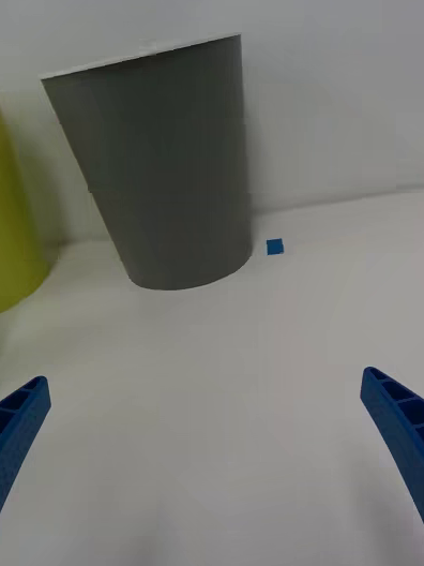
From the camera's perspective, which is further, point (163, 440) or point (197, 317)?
point (197, 317)

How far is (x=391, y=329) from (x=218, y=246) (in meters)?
0.183

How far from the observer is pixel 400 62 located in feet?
1.576

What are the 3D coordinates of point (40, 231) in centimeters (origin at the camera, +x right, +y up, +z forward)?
(-25.7, 7.8, 62.1)

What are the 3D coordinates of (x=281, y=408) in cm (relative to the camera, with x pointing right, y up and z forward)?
(4.7, -8.5, 29.1)

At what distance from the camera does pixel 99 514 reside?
0.250m

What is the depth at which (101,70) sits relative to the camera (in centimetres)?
31.9

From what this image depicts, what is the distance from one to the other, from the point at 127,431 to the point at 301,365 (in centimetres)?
13.6

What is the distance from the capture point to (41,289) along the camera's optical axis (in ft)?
1.683

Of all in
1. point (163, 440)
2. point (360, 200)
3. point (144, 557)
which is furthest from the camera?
point (360, 200)

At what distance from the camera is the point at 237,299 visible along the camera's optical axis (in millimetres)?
416

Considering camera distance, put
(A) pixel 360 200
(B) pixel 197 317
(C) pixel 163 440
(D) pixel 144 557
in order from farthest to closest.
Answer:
(A) pixel 360 200, (B) pixel 197 317, (C) pixel 163 440, (D) pixel 144 557

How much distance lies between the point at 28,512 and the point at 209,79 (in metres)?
0.342

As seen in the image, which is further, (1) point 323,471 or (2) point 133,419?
(2) point 133,419

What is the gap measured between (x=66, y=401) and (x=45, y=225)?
35.7 centimetres

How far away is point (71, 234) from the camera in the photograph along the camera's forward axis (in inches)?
24.51

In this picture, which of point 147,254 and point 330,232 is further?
point 330,232

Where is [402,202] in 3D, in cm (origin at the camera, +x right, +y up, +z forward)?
(24.5, 10.5, 53.8)

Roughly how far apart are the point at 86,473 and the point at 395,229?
1.306 ft

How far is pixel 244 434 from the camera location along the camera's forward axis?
27.9 cm

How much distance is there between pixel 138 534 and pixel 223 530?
0.047m

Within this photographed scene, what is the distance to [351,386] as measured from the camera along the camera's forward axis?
296 mm

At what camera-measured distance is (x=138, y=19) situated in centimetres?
46.6
